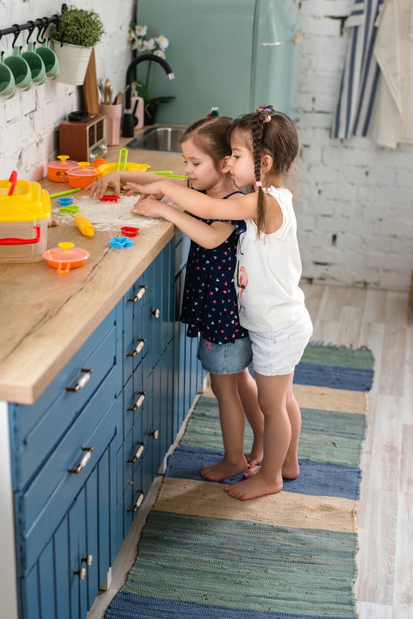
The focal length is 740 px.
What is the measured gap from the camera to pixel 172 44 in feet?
11.5

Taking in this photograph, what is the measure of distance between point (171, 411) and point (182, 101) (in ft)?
5.64

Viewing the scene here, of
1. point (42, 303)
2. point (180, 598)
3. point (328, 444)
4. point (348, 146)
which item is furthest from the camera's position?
point (348, 146)

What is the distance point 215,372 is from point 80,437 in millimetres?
856

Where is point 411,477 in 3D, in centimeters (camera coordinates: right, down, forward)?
(73, 60, 264)

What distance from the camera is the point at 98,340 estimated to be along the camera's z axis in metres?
1.62

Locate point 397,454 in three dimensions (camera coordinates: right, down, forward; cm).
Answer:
(72, 55, 279)

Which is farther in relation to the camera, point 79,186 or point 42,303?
point 79,186

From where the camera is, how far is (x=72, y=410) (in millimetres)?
1502

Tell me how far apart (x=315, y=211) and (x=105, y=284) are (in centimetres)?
287

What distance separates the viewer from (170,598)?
6.66 feet

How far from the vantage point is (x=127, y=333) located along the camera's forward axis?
1.86m

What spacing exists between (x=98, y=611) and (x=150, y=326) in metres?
0.78

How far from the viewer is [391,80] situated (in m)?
3.88

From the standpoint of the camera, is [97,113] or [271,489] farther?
[97,113]

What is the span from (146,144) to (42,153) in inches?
35.0

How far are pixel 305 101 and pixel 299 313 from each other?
2276 mm

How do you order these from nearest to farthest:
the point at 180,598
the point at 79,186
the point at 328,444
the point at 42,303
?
the point at 42,303 < the point at 180,598 < the point at 79,186 < the point at 328,444

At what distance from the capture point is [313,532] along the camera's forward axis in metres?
2.34

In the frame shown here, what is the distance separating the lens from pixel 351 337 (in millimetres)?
3801

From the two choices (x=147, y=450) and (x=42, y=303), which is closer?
(x=42, y=303)

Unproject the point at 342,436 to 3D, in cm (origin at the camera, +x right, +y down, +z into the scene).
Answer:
(53, 50, 289)

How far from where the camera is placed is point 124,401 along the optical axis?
1.89 m
